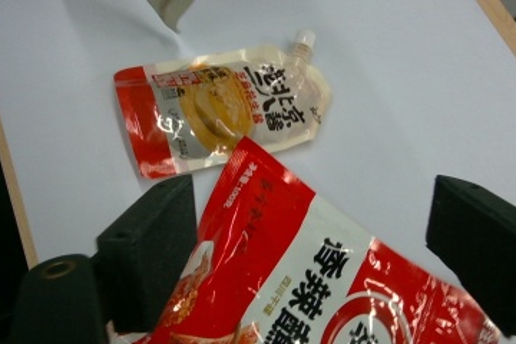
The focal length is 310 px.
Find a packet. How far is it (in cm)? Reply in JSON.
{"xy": [209, 99], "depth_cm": 22.0}
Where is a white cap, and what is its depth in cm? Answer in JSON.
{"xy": [304, 35], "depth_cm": 26.5}
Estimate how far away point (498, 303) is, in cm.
7.3
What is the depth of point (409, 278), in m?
0.229
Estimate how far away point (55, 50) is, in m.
0.223
